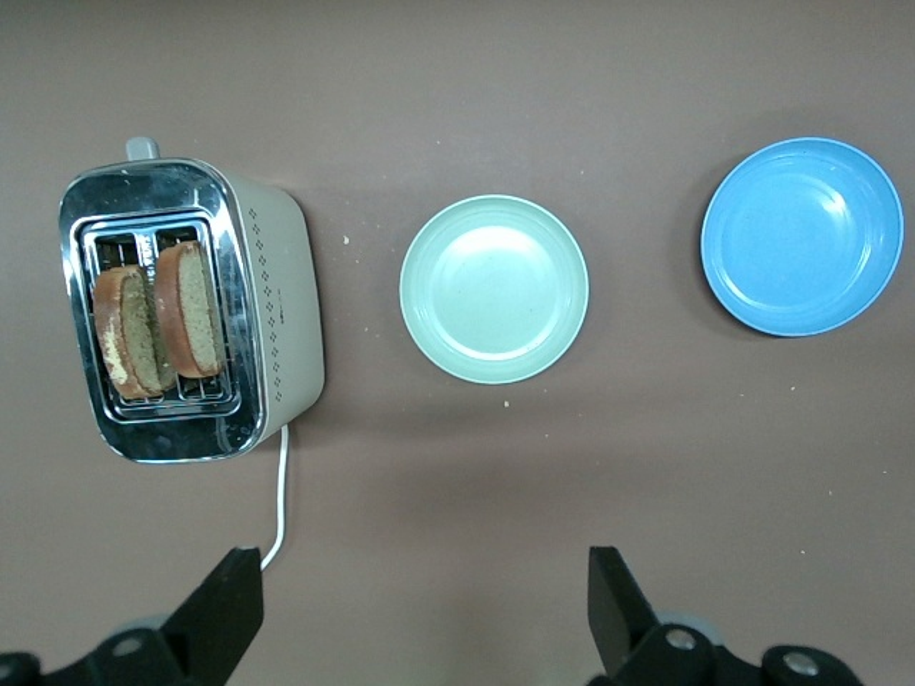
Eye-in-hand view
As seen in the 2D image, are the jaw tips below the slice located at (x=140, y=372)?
Yes.
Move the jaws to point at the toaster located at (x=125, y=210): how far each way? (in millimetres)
Just 258 mm to the left and 148 mm up.
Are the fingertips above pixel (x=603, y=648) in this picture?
Yes.
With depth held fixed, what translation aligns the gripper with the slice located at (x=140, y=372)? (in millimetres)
You'd go 239 mm to the left and 21 mm up.
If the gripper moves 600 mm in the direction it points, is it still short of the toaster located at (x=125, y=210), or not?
No.
